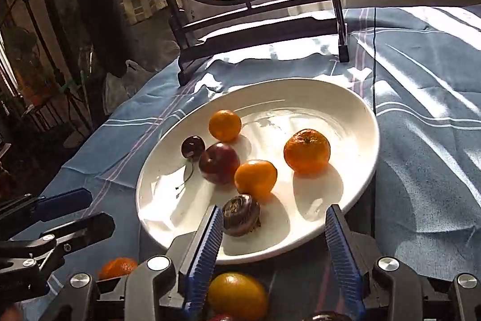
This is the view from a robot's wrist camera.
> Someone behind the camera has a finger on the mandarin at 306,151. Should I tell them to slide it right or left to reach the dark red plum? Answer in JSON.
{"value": "left"}
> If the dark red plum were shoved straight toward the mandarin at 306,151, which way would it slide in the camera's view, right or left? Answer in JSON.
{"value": "right"}
